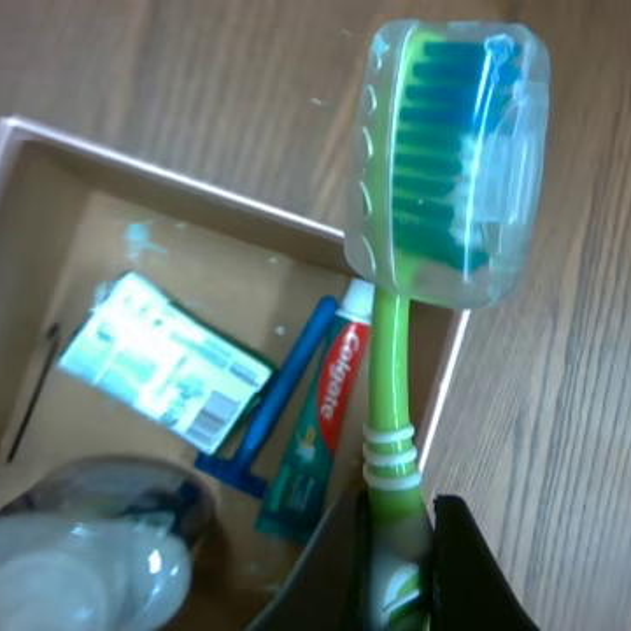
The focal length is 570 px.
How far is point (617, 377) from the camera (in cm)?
36.1
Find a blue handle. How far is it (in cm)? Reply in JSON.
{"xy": [298, 358], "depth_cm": 30.2}
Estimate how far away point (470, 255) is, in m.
0.073
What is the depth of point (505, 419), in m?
0.344
